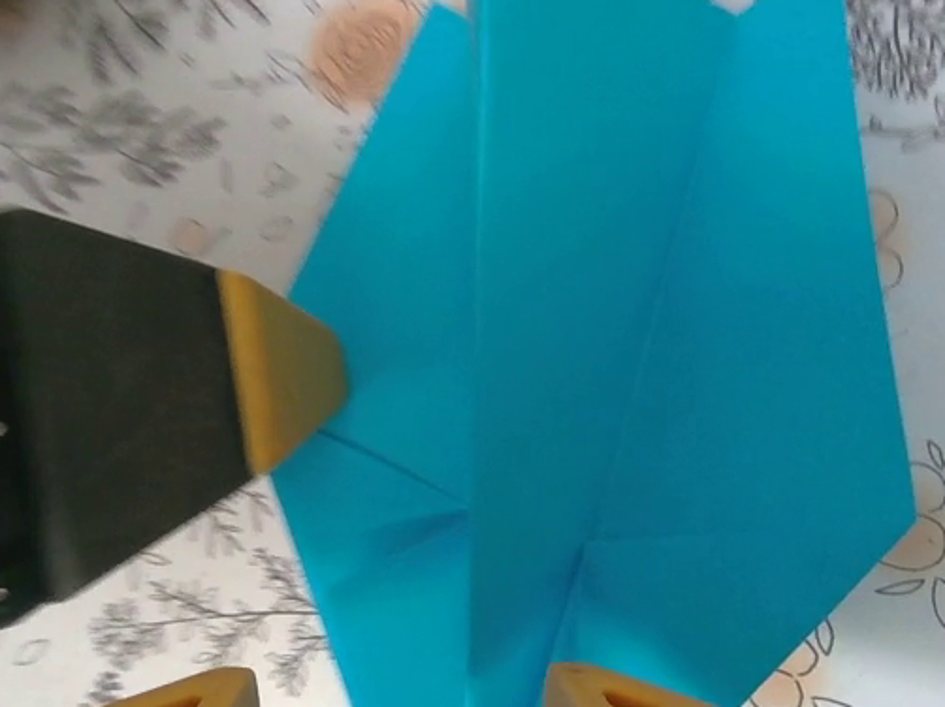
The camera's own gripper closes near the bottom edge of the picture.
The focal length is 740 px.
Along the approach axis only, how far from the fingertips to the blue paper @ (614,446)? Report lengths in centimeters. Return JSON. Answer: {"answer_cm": 6.4}
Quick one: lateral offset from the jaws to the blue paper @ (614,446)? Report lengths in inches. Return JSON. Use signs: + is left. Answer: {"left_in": -1.7}
